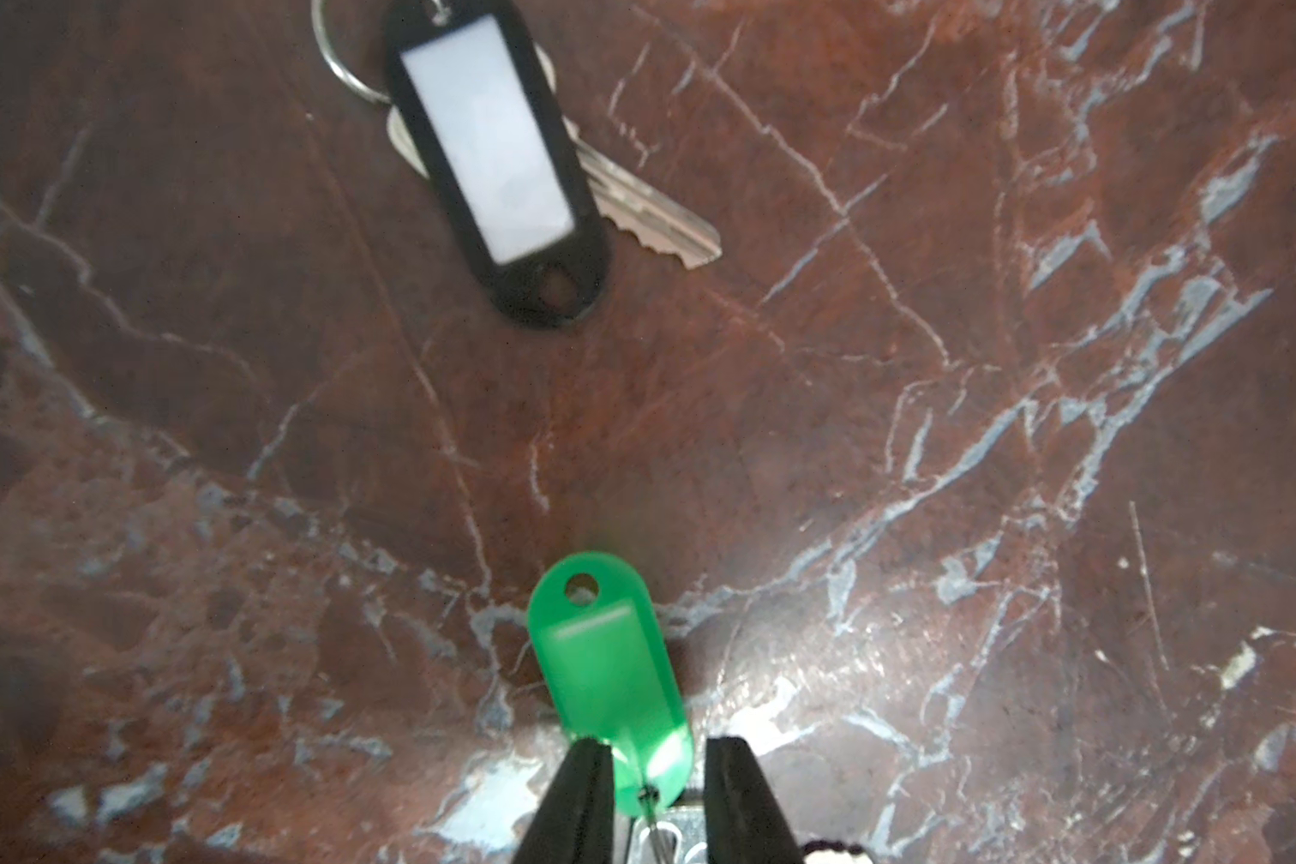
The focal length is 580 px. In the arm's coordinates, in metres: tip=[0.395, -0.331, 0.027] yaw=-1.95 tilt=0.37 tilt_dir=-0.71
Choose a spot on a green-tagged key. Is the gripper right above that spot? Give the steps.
Green-tagged key: at (604, 660)
Where the gripper would land: (652, 728)
Error right in the picture ≈ -0.008 m
Error up in the picture ≈ 0.013 m
Picture right, in the arm's axes = (cos(yaw), sin(yaw)) = (cos(-1.95), sin(-1.95)) = (-0.370, -0.929)
Picture up, in the arm's axes = (-sin(yaw), cos(yaw)) = (0.929, -0.370)
Move = error right × picture right + error up × picture up = -0.008 × (-0.370, -0.929) + 0.013 × (0.929, -0.370) = (0.015, 0.003) m
New position = tip + move = (0.395, -0.331) + (0.015, 0.003) = (0.410, -0.328) m
Distance to move = √(0.015² + 0.003²) = 0.015 m
Lined up (within 0.02 m)? 0.015 < 0.02, so yes
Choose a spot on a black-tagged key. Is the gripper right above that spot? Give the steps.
Black-tagged key: at (497, 143)
Where the gripper would land: (652, 728)
Error right in the picture ≈ -0.023 m
Error up in the picture ≈ 0.093 m
Picture right, in the arm's axes = (cos(yaw), sin(yaw)) = (cos(-1.95), sin(-1.95)) = (-0.370, -0.929)
Picture up, in the arm's axes = (-sin(yaw), cos(yaw)) = (0.929, -0.370)
Move = error right × picture right + error up × picture up = -0.023 × (-0.370, -0.929) + 0.093 × (0.929, -0.370) = (0.095, -0.013) m
New position = tip + move = (0.395, -0.331) + (0.095, -0.013) = (0.490, -0.344) m
Distance to move = √(0.095² + (-0.013)²) = 0.096 m
Lined up (within 0.02 m)? 0.096 ≥ 0.02, so no
